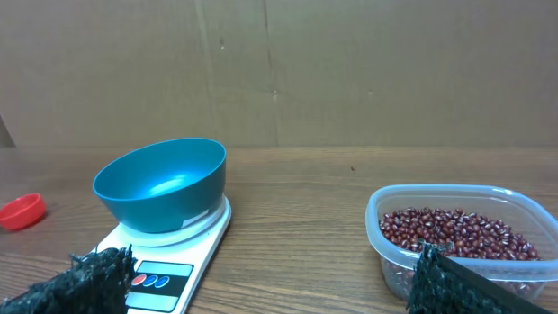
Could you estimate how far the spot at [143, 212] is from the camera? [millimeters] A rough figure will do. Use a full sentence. The estimated depth of the spot at [143, 212] from the camera is 314 millimetres.
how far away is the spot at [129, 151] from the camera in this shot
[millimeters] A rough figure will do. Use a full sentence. In this image, the depth of the spot at [129, 151] is roughly 719 millimetres.
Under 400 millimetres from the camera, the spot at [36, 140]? No
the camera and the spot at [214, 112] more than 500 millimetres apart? Yes
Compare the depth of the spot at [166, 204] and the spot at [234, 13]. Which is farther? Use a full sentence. Of the spot at [166, 204] and the spot at [234, 13], the more distant from the viewpoint is the spot at [234, 13].
